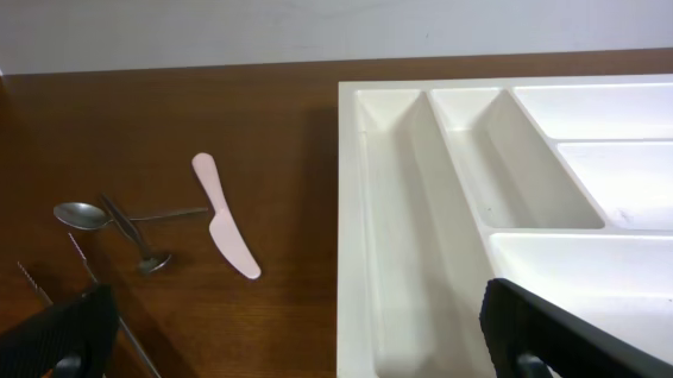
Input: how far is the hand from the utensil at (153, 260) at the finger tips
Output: Around 242 mm.
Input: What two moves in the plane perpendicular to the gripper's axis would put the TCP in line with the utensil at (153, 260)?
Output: Left 117 mm and down 129 mm.
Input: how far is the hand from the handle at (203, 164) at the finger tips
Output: Around 326 mm.
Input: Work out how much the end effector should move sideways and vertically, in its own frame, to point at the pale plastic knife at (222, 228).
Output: Left 68 mm and down 120 mm.
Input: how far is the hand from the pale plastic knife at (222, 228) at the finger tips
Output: Around 242 mm.
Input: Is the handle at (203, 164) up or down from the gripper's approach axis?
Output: Down.
